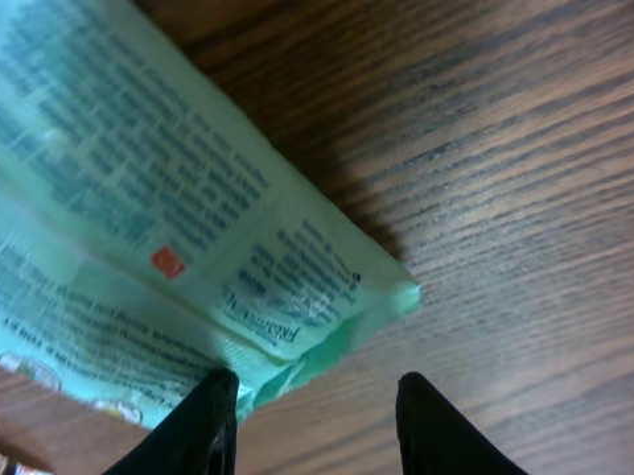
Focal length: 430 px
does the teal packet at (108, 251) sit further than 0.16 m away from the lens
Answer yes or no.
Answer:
No
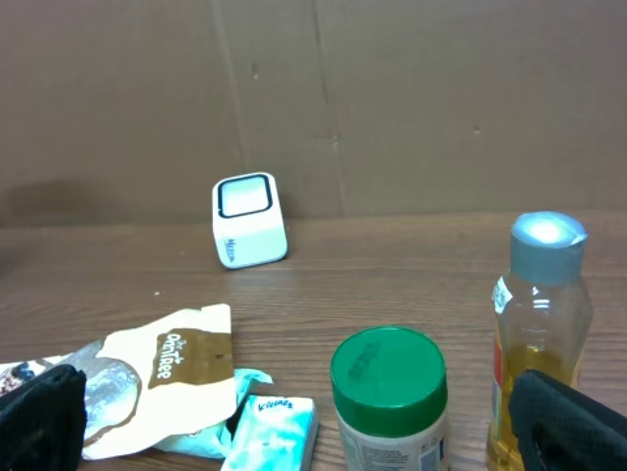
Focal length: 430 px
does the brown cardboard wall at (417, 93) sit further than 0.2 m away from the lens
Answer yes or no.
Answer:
Yes
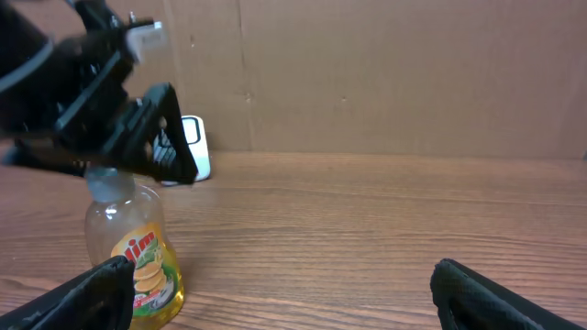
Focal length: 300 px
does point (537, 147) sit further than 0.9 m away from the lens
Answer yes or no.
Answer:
No
